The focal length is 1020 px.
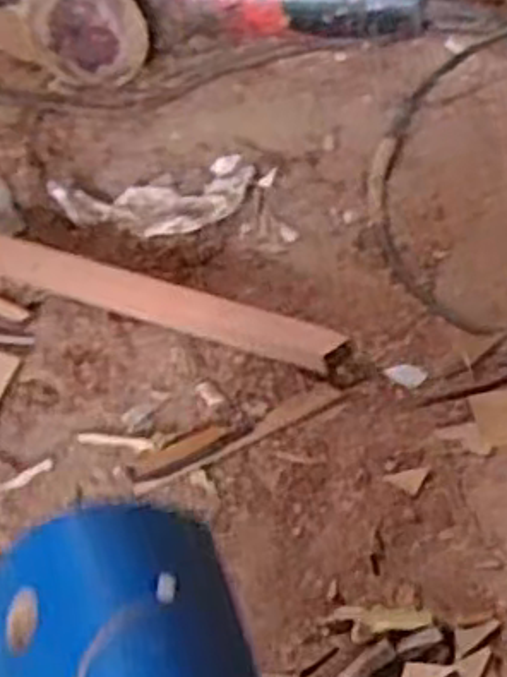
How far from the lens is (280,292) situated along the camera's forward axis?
0.672 metres

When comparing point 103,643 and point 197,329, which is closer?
point 103,643

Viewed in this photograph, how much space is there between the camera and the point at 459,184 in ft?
2.326

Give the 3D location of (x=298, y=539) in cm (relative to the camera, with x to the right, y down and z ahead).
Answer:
(2.5, 11.2, 55.9)

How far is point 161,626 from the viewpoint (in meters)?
0.139

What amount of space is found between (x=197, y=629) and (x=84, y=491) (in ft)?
1.539

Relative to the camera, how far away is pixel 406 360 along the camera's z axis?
625 mm

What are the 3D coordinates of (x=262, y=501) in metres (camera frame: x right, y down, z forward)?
(0.005, 0.093, 0.576)

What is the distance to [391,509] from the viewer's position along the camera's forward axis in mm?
563

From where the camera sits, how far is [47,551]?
150mm

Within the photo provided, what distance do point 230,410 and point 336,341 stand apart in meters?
0.076

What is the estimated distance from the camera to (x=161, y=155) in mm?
764

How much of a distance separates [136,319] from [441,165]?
9.34 inches

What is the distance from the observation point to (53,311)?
0.677 m

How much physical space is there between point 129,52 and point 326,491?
388 mm

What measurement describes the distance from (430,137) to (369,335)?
7.02 inches

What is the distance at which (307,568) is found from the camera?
0.545m

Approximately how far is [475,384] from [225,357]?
153 millimetres

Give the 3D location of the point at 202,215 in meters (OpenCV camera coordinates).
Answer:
(-0.033, -0.080, 0.707)
